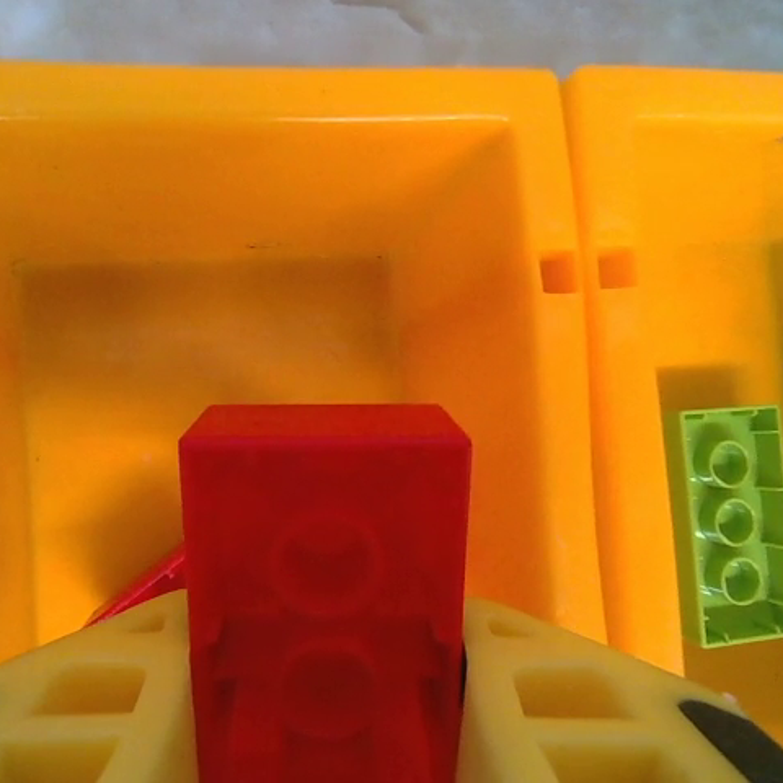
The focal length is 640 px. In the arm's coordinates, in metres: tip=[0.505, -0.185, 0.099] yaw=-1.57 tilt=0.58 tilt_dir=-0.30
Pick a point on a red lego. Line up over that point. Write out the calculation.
Red lego: at (327, 539)
Going straight down, the gripper lands at: (329, 631)
Offset right in the picture ≈ -0.006 m
Offset up in the picture ≈ 0.017 m
Picture right, in the arm's axes = (cos(yaw), sin(yaw)) = (cos(-1.57), sin(-1.57)) = (0.001, -1.000)
Picture up, in the arm's axes = (-sin(yaw), cos(yaw)) = (1.000, 0.001)
Move = offset right × picture right + offset up × picture up = -0.006 × (0.001, -1.000) + 0.017 × (1.000, 0.001) = (0.017, 0.006) m
Goal = tip + move = (0.505, -0.185) + (0.017, 0.006) = (0.522, -0.179) m
Distance to move = √(0.017² + 0.006²) = 0.018 m
Lined up to begin with (within 0.02 m)? 0.018 < 0.02, so yes
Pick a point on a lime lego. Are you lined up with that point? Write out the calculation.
Lime lego: at (736, 524)
Going straight down, the gripper lands at: (329, 631)
Offset right in the picture ≈ 0.129 m
Offset up in the picture ≈ 0.007 m
Picture right, in the arm's axes = (cos(yaw), sin(yaw)) = (cos(-1.57), sin(-1.57)) = (0.001, -1.000)
Picture up, in the arm's axes = (-sin(yaw), cos(yaw)) = (1.000, 0.001)
Move = offset right × picture right + offset up × picture up = 0.129 × (0.001, -1.000) + 0.007 × (1.000, 0.001) = (0.007, -0.129) m
Goal = tip + move = (0.505, -0.185) + (0.007, -0.129) = (0.512, -0.314) m
Distance to move = √(0.007² + (-0.129)²) = 0.129 m
Lined up (within 0.02 m)? 0.129 ≥ 0.02, so no
